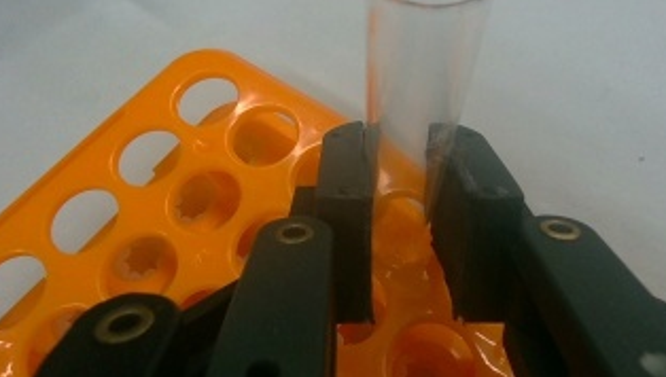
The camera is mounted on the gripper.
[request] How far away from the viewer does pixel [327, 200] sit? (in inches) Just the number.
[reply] 3.0
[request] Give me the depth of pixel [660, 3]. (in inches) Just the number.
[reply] 7.4
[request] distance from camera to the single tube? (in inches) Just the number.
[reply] 2.5
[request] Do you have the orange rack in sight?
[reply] yes
